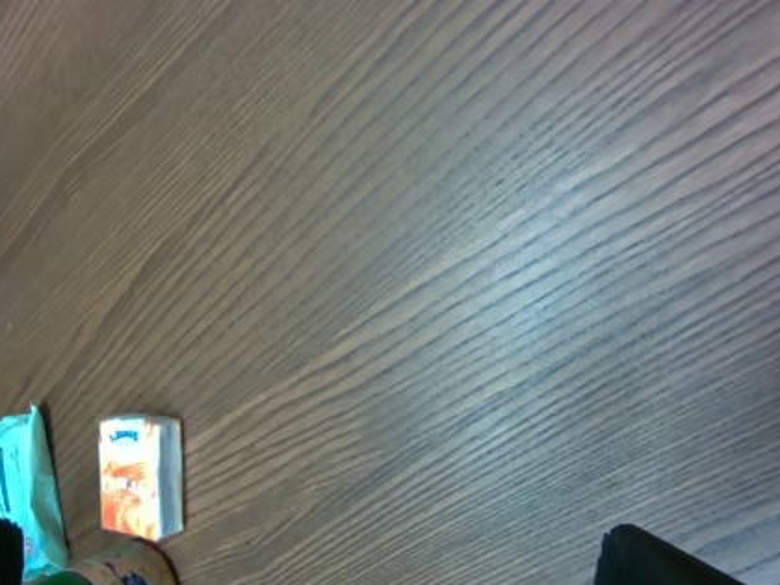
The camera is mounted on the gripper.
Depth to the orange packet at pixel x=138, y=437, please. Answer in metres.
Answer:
Somewhere near 0.382 metres.
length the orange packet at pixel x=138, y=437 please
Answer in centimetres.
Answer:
It measures roughly 7.8 centimetres.
